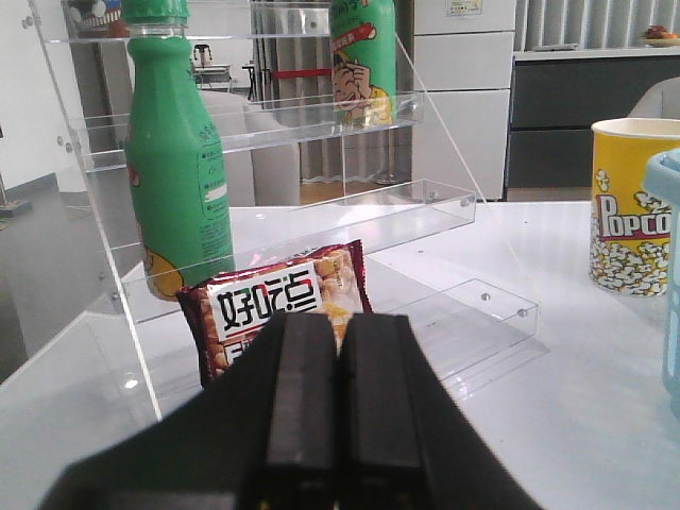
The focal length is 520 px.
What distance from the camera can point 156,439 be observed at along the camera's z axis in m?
0.068

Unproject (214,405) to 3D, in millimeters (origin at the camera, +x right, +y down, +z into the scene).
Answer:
(-19, 26, 77)

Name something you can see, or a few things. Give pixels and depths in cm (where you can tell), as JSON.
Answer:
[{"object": "popcorn cup", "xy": [632, 207], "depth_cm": 53.4}, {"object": "green bottle", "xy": [175, 171], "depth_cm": 34.8}, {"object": "clear acrylic shelf", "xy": [320, 128]}, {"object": "red snack bag", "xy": [276, 305]}]

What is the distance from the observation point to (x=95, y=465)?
0.062 m

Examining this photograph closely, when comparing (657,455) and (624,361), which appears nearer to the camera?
(657,455)

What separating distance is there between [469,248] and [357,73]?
12.71 inches

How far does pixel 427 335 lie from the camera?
510 millimetres

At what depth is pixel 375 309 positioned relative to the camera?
56.5cm

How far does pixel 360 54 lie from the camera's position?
1.644 feet

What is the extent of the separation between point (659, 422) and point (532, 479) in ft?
0.392

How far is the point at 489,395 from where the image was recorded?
0.422 metres

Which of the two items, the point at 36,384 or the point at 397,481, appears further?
the point at 36,384

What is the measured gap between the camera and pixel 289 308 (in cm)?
36.5

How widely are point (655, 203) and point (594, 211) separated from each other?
67 millimetres

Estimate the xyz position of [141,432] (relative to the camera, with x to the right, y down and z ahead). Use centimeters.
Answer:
(-2.6, 2.7, 6.9)

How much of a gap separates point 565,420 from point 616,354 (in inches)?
4.48

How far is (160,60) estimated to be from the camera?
0.336 meters
